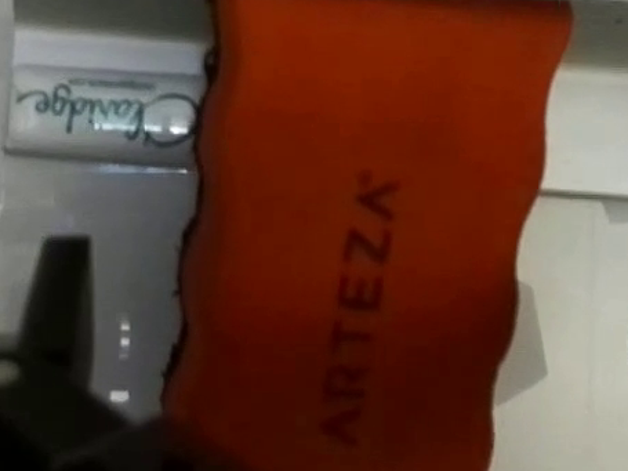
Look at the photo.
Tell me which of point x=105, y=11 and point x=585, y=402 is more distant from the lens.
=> Point x=585, y=402
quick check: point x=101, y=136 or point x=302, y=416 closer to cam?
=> Point x=302, y=416
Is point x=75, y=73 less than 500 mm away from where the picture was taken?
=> Yes
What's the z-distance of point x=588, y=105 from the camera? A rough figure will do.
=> ~220 mm
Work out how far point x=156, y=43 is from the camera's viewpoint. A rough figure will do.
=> ~202 mm
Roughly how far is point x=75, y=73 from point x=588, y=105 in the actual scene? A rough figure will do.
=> ~107 mm
